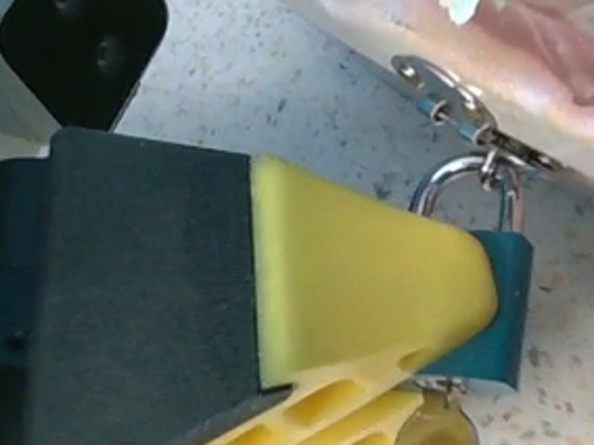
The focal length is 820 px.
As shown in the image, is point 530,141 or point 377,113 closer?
point 530,141

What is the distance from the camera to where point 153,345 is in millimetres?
109

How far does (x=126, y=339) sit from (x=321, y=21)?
73mm

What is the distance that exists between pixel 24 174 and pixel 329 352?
0.198 ft

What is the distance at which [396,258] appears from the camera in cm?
11.9

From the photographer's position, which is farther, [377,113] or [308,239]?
[377,113]

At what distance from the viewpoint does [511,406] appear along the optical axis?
0.597 ft

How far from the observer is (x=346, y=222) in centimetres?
11.7

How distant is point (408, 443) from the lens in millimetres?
125

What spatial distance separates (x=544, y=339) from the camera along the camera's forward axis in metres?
0.18

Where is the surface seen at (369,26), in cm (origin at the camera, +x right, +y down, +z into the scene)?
(1.2, -3.2, 13.2)

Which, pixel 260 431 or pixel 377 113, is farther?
pixel 377 113

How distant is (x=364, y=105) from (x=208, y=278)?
0.499ft

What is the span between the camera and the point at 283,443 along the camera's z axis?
0.393 feet

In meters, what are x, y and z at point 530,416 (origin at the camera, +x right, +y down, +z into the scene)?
(0.052, 0.043, 0.178)

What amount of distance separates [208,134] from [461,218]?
12.7cm

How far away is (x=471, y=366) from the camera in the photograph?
12.1cm

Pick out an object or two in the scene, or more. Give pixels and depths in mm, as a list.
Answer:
- padlock [500,314]: 124 mm
- key [436,441]: 124 mm
